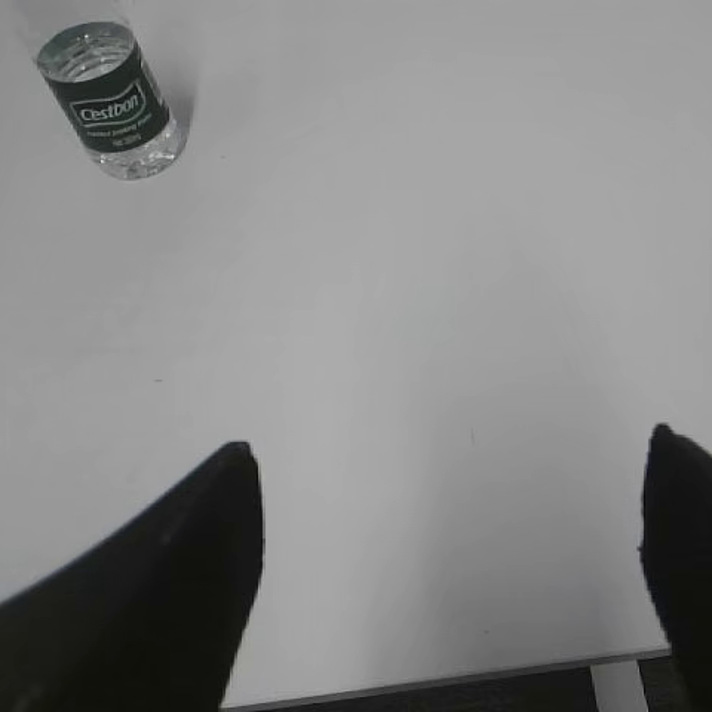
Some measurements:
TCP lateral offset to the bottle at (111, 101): 19.9 cm to the left
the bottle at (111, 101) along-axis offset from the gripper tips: 36.7 cm
